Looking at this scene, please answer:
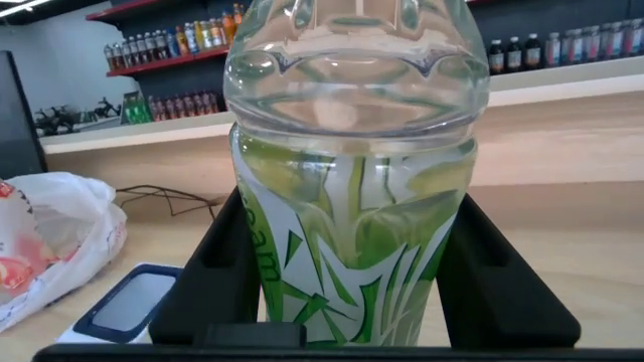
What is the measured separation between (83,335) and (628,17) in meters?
2.241

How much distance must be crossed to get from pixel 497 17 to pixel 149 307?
1970mm

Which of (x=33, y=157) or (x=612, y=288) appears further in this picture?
(x=33, y=157)

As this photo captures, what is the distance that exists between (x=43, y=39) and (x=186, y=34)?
1949 mm

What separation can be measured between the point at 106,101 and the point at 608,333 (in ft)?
12.312

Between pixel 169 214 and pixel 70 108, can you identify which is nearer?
pixel 169 214

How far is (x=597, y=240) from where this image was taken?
41.1cm

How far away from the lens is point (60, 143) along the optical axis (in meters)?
0.765

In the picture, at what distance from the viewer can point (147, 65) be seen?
2085mm

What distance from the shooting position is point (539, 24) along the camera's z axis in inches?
64.77

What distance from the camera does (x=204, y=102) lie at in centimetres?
224.4

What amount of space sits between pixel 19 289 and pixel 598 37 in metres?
2.075

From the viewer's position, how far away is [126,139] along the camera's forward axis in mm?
679

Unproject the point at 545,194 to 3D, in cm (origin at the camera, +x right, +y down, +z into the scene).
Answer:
(35.2, 2.3, 51.6)

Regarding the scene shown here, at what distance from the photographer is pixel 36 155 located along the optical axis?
725 mm

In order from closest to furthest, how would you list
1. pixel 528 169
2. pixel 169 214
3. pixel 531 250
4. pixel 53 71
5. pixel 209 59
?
pixel 531 250 → pixel 528 169 → pixel 169 214 → pixel 209 59 → pixel 53 71

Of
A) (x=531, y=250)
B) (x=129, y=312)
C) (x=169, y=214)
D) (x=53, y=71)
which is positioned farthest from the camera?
(x=53, y=71)

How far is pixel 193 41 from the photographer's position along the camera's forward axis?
201.7 cm

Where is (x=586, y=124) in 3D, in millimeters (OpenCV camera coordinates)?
(383, -81, 477)

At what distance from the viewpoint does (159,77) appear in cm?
228.5

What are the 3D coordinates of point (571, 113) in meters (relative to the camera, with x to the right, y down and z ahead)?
(0.361, -0.097, 0.476)

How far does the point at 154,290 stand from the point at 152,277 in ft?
0.086

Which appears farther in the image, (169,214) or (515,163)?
(169,214)
